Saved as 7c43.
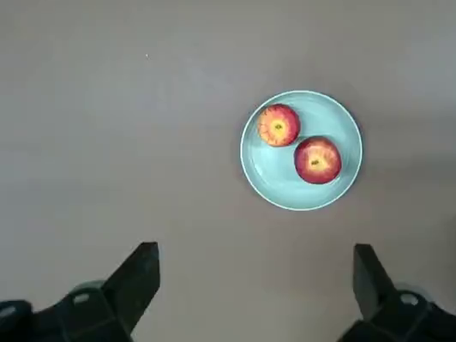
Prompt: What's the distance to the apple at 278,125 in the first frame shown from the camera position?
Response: Looks like 50.9 centimeters.

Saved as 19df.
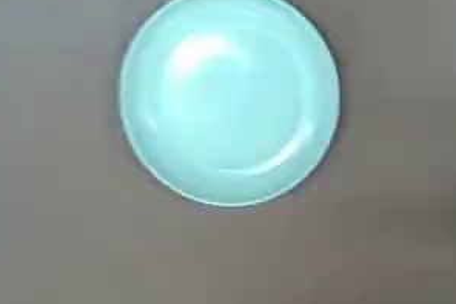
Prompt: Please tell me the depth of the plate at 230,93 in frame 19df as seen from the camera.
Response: Approximately 55.9 centimeters.

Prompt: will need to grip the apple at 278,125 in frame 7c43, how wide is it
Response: I'd say 6.3 centimeters.

